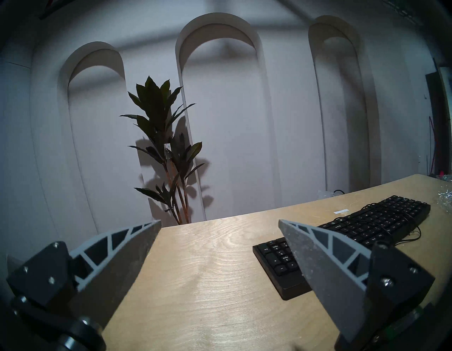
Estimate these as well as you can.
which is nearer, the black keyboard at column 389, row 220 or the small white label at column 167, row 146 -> black keyboard
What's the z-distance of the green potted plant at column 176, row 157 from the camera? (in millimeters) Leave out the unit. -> 1495
